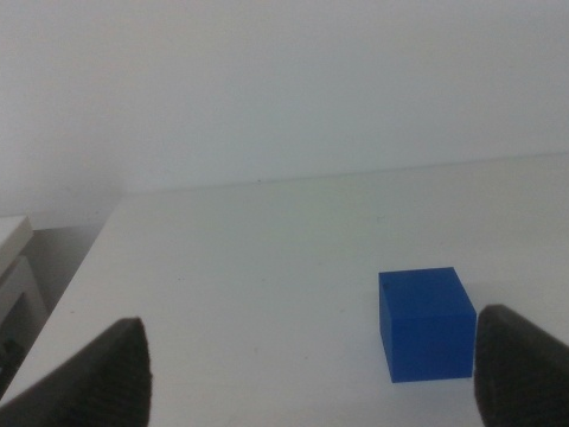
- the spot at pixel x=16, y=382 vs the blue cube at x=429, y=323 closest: The blue cube at x=429, y=323.
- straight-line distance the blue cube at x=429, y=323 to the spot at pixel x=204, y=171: 393 mm.
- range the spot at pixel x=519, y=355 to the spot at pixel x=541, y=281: 364 mm.
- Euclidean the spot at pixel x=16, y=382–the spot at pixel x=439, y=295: 305 mm.
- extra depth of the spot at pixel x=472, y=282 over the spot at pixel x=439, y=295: 94 mm.
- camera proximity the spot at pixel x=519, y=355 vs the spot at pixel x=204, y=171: The spot at pixel x=519, y=355.
